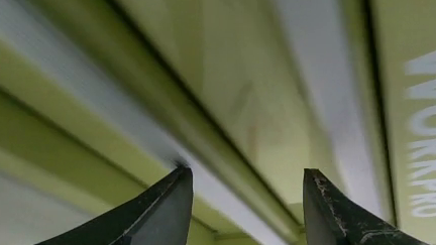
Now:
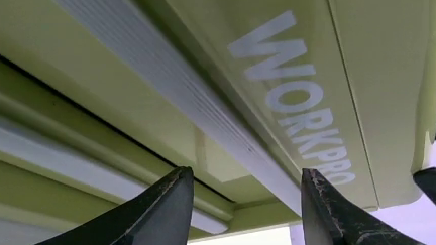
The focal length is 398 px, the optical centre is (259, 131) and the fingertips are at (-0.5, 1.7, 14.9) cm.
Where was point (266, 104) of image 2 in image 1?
[406, 124]
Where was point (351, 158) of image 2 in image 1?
out of view
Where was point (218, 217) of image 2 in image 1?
[285, 238]
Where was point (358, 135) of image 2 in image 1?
out of view
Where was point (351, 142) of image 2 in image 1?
out of view
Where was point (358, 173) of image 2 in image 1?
out of view
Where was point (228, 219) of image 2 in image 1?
[293, 241]
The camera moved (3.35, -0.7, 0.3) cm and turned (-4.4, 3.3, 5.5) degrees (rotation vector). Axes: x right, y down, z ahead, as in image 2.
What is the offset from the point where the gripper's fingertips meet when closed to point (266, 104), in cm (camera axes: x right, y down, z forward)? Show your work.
Same point in image 1: (406, 124)
Lens distortion: small
With the camera's turn undone = (406, 124) rotated by (4.4, -3.3, -5.5) degrees = (378, 81)
Parallax in x = 378 - 266 = 112 px
Pixels from centre = 378 - 259 = 119 px
Depth = (focal length · move right - pixels from centre · move ahead) / parallax = (398 · 3.35 - 119 · 0.3) / 112 = (1333.3 - 35.7) / 112 = 1297.6 / 112 = 11.6 cm
Right of the camera = (x - centre x) · depth / focal length = (266 - 259) · 11.6 / 398 = 0.2 cm
Down from the camera = (y - centre y) · depth / focal length = (104 - 131) · 11.6 / 398 = -0.8 cm
From the fingertips = (right, down, depth) - fingertips = (0.2, -0.8, 11.6) - (-0.5, 1.7, 14.9) = (0.7, -2.5, -3.3) cm
Between the fingers? no
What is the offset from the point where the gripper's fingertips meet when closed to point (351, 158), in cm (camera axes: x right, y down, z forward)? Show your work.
Same point in image 1: out of view, so can't triangulate
Depth by eye ≈ 16.9 cm
Right of the camera = (x - centre x) · depth / focal length = (351 - 259) · 16.9 / 398 = 3.9 cm
Down from the camera = (y - centre y) · depth / focal length = (158 - 131) · 16.9 / 398 = 1.1 cm
From the fingertips = (right, down, depth) - fingertips = (3.9, 1.1, 16.9) - (-0.5, 1.7, 14.9) = (4.4, -0.6, 2.0) cm
Between the fingers? no
